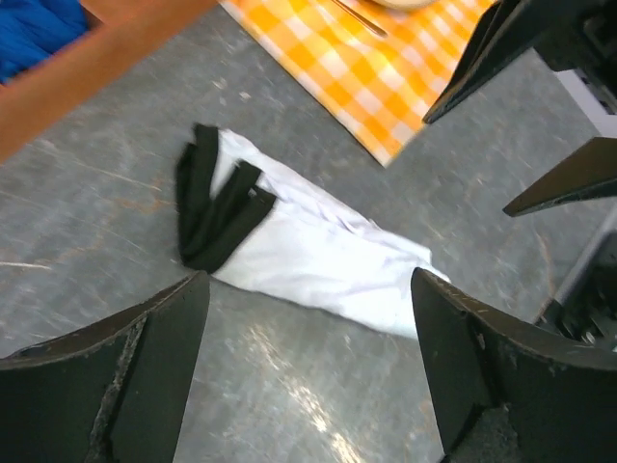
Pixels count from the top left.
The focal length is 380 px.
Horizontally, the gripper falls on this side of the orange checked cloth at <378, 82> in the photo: left
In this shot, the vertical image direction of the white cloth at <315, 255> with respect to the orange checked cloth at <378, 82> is down.
